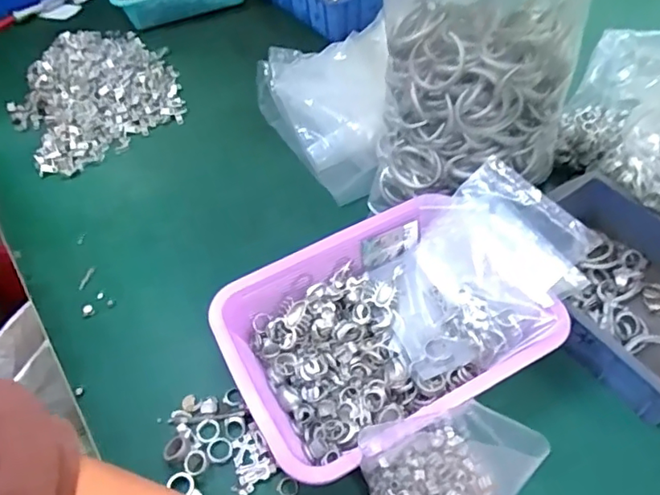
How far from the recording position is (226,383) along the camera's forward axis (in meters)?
0.581

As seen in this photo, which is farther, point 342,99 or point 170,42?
point 170,42

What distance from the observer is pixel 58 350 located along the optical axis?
2.097 ft

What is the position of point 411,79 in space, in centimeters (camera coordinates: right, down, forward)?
(9.1, -18.6, 62.5)

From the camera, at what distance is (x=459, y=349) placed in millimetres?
557

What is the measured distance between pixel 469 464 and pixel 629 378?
18.7 cm

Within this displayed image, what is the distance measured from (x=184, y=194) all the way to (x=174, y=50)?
1.262ft

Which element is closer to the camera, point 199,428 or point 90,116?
point 199,428

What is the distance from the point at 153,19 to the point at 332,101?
43.1 centimetres

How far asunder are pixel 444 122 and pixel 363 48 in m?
0.181

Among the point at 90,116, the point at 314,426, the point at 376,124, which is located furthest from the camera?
the point at 90,116

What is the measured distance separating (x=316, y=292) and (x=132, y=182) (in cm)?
34.8

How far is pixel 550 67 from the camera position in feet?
1.906

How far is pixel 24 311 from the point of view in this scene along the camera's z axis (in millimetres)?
728

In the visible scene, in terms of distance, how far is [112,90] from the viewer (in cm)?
85.4

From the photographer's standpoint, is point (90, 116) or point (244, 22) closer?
point (90, 116)

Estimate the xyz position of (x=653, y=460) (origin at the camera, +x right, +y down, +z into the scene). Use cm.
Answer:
(30.5, 20.0, 52.9)

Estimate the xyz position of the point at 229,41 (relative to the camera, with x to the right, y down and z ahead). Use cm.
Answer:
(-18.5, -38.1, 103.7)

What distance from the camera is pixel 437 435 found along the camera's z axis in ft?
1.526

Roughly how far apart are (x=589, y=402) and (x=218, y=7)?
0.901 meters

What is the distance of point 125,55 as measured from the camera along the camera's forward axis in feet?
2.992

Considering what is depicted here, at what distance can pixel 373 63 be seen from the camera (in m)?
0.720

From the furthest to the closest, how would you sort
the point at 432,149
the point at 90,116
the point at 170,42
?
the point at 170,42
the point at 90,116
the point at 432,149
